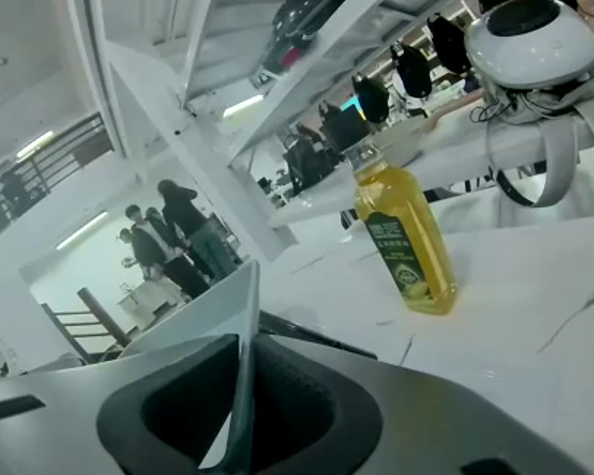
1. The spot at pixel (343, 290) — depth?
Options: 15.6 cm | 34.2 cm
34.2 cm
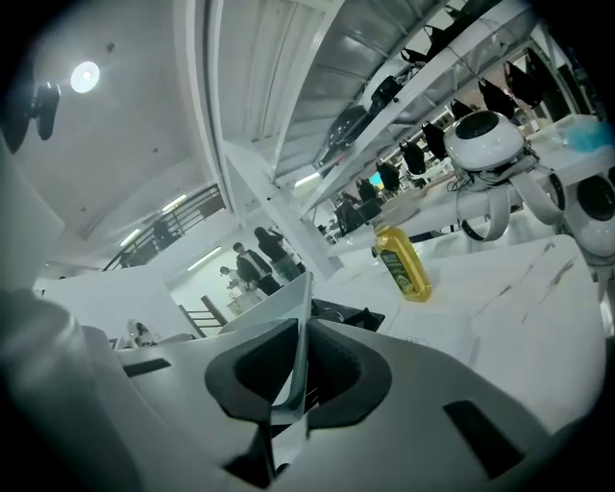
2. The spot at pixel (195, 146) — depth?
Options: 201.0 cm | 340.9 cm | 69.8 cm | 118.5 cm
340.9 cm
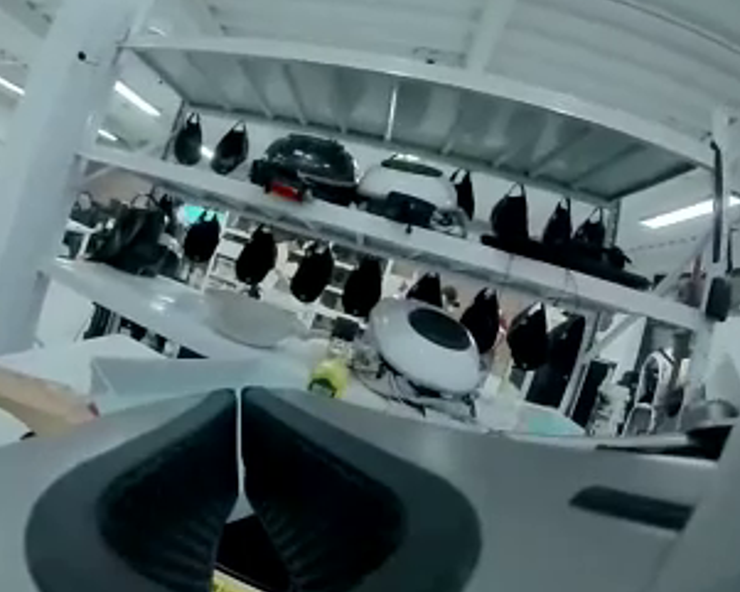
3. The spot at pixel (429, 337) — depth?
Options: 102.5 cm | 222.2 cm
102.5 cm
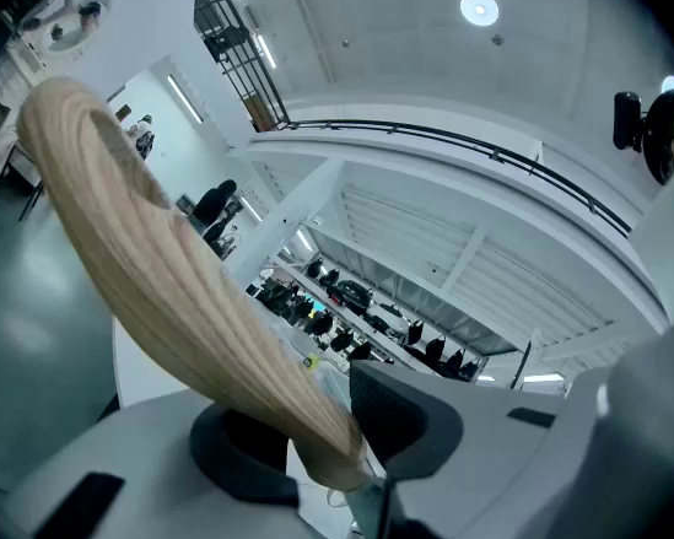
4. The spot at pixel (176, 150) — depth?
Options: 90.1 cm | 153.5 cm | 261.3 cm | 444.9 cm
261.3 cm
